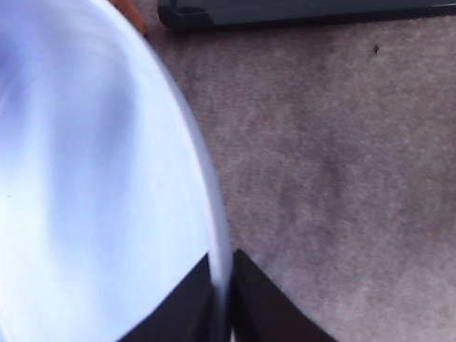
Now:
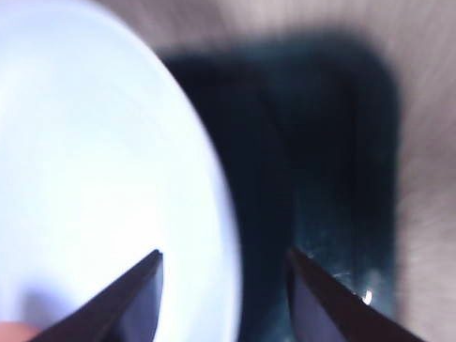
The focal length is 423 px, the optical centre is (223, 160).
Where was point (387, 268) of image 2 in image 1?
out of view
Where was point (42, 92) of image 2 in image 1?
out of view
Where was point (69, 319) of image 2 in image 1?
on the gripper
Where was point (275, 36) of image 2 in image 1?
out of view
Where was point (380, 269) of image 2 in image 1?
out of view
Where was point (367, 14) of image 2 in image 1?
out of view
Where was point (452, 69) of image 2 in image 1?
out of view
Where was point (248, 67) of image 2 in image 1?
out of view
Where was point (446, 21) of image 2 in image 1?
out of view
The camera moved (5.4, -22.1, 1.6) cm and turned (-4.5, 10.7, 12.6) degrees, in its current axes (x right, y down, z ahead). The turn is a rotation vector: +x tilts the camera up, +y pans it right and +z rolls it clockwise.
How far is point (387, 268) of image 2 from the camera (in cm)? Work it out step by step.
Same point in image 1: out of view, so can't triangulate
Estimated depth ≈ 14.9 cm
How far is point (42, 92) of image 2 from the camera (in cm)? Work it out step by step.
Same point in image 1: out of view, so can't triangulate
Estimated depth ≈ 20.1 cm
